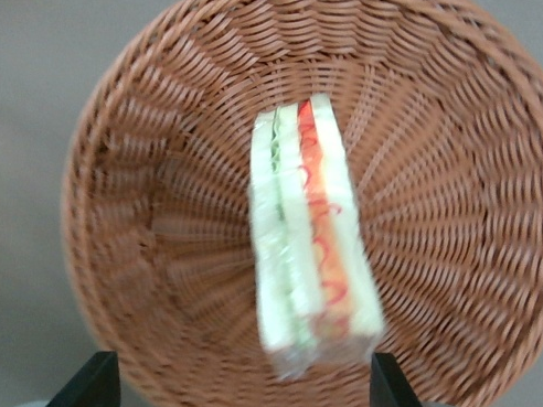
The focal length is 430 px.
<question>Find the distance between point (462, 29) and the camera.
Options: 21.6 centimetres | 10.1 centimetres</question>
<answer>21.6 centimetres</answer>
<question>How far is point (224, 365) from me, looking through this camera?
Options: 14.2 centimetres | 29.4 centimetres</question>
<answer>29.4 centimetres</answer>
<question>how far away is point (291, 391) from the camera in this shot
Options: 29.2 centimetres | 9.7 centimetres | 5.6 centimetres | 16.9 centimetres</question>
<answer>29.2 centimetres</answer>
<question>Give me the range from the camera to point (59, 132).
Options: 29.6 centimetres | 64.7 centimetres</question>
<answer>29.6 centimetres</answer>
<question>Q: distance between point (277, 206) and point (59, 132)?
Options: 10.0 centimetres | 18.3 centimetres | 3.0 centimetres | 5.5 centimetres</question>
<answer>18.3 centimetres</answer>
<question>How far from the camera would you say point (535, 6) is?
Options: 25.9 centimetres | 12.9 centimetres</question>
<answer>25.9 centimetres</answer>
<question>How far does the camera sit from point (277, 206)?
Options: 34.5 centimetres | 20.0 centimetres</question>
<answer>20.0 centimetres</answer>
